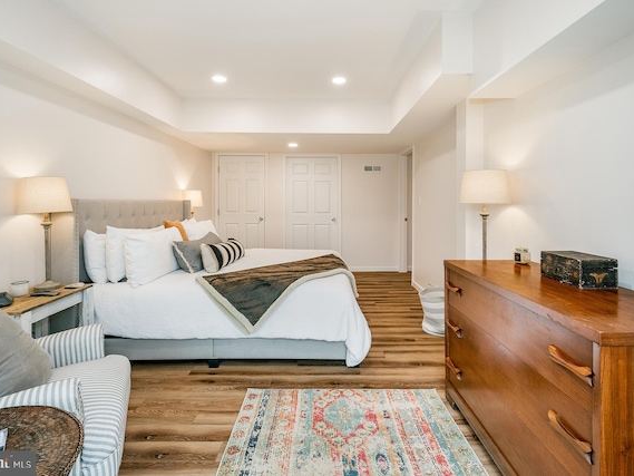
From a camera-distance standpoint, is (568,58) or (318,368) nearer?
(568,58)

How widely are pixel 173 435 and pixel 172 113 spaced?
11.1 ft

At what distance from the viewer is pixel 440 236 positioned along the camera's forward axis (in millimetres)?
4105

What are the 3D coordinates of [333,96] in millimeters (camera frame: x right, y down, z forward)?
(200, -1703, 4169)

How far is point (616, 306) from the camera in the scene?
119 centimetres

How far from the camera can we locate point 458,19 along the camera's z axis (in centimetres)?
243

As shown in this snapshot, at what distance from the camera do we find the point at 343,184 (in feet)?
20.4

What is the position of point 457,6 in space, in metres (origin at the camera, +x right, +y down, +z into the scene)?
(0.94, -1.55, 2.32)

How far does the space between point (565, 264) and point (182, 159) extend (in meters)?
4.55

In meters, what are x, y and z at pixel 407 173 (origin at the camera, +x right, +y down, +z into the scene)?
(1.63, -1.17, 6.27)

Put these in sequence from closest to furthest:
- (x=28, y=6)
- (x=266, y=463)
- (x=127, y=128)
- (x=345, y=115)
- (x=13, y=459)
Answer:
1. (x=13, y=459)
2. (x=266, y=463)
3. (x=28, y=6)
4. (x=127, y=128)
5. (x=345, y=115)

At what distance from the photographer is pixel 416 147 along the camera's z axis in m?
5.14

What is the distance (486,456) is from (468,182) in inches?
63.8

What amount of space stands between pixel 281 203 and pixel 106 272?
148 inches

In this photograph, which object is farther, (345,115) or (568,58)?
(345,115)

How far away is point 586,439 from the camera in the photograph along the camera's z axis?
999 mm

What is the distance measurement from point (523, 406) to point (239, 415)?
1453 mm

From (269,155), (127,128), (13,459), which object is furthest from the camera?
(269,155)

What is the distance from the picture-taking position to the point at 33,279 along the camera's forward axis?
244cm

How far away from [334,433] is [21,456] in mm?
1370

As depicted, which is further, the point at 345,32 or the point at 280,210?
the point at 280,210

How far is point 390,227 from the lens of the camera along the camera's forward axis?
20.7 ft

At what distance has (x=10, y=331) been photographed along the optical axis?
1.32m
